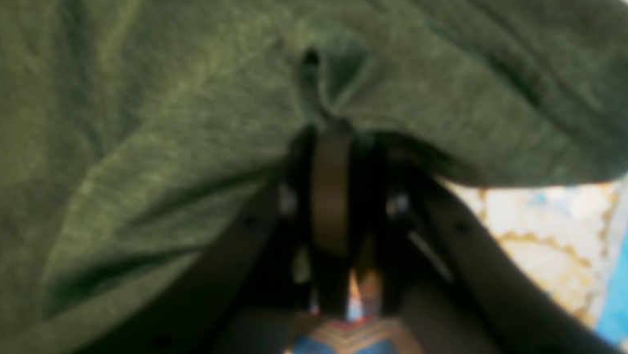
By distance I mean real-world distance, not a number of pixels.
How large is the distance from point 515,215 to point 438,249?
3.5 cm

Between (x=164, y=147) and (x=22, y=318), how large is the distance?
0.086 m

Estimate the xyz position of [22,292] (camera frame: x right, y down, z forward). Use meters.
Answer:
(-0.099, 0.040, 0.159)

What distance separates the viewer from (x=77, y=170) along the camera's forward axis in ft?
0.495

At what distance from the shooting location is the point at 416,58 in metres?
0.104

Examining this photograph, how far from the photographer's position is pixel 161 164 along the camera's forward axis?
130 mm

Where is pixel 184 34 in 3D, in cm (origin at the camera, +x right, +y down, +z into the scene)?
(-3.7, -4.1, 13.4)

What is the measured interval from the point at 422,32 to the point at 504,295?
65mm

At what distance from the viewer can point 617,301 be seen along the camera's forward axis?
96 millimetres

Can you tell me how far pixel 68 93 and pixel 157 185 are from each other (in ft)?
0.166

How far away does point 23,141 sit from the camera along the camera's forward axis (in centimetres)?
15.8

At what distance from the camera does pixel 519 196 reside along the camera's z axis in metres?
0.098

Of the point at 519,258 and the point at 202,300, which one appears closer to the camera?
the point at 202,300

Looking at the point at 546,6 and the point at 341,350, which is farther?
the point at 341,350

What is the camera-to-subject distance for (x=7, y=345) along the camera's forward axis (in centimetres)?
16.2

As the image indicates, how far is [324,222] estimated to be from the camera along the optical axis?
9.7 cm

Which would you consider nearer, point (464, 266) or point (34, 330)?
point (464, 266)

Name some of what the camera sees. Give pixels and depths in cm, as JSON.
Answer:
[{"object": "T-shirt", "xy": [78, 94], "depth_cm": 15.0}]
